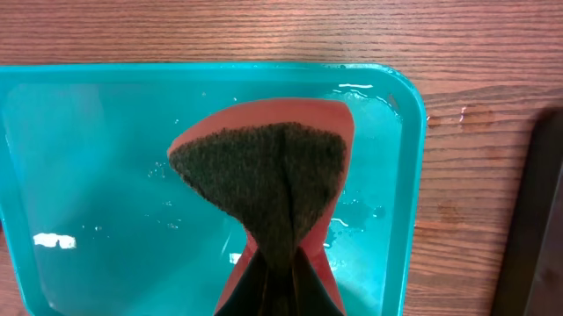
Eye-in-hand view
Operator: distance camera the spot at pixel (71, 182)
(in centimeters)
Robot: Depth: 29.2 cm.
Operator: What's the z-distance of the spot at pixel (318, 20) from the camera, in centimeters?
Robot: 22.6 cm.
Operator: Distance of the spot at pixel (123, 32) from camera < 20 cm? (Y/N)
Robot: N.
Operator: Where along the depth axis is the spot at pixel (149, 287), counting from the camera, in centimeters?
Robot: 31.0 cm.
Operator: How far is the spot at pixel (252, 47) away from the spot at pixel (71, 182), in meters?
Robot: They're about 0.231 m apart.
